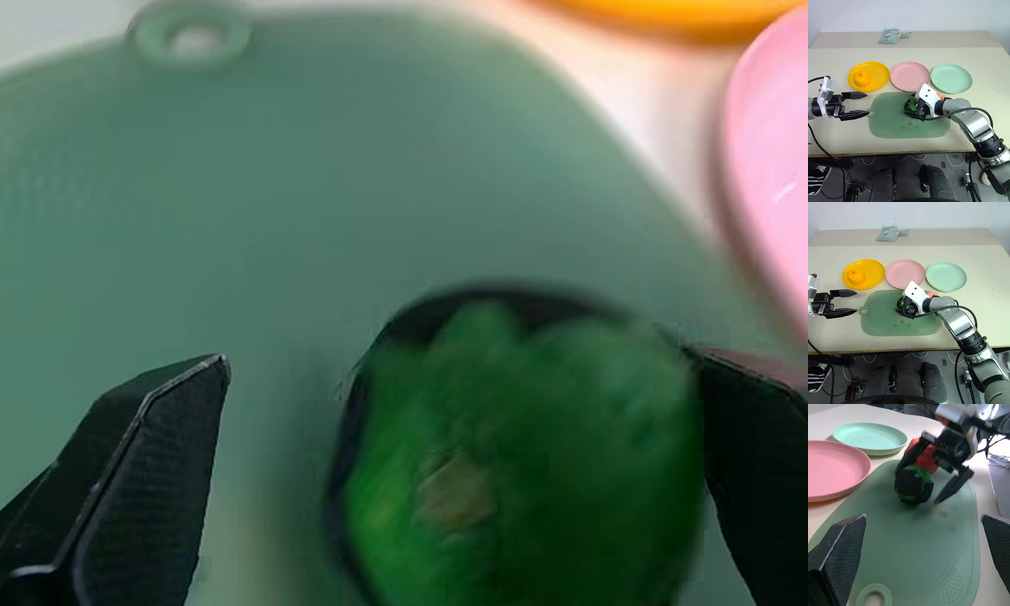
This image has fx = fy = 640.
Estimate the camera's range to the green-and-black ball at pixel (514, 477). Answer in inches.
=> 3.3 in.
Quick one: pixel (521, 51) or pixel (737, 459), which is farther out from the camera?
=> Pixel (521, 51), I'd say.
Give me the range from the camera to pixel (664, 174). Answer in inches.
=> Roughly 7.6 in from the viewpoint.
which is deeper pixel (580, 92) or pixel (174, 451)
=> I'd go with pixel (580, 92).
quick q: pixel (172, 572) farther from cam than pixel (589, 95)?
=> nope
